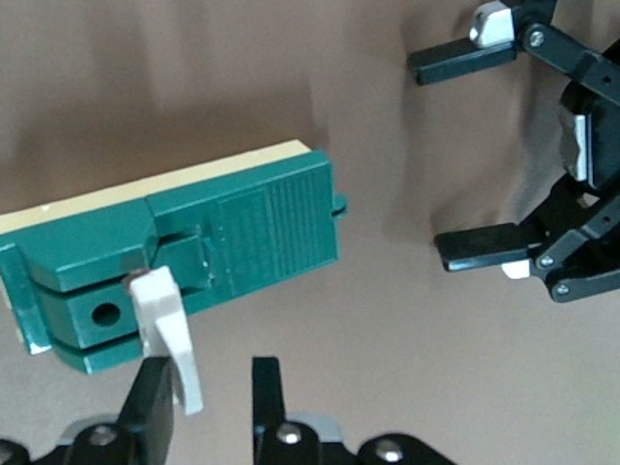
### Depth reading at the load switch at (162,249)?
191 mm

### Taking depth into account, what's the distance between the spot at (197,353) and the spot at (444,335)?
135 mm

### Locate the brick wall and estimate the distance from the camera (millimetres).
not in the image

### Compute the depth difference, the spot at (516,293) minus the spot at (255,85).
115 mm

